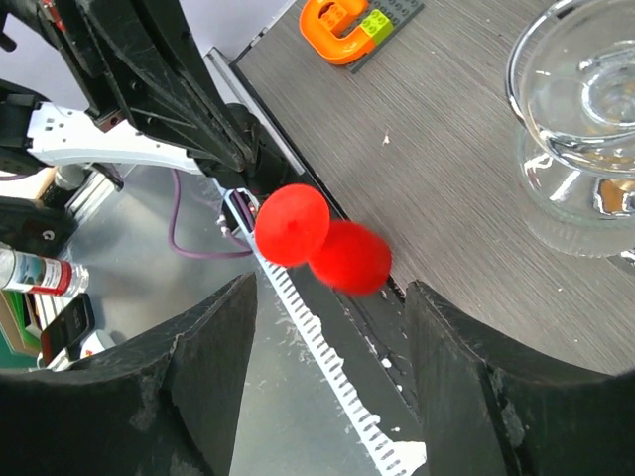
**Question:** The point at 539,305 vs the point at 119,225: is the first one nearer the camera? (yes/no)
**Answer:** yes

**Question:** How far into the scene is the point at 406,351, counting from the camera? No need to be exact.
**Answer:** 47cm

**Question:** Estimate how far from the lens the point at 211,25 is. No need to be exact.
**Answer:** 74cm

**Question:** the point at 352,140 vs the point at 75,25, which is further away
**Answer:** the point at 352,140

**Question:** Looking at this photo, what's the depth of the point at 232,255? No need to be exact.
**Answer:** 63cm

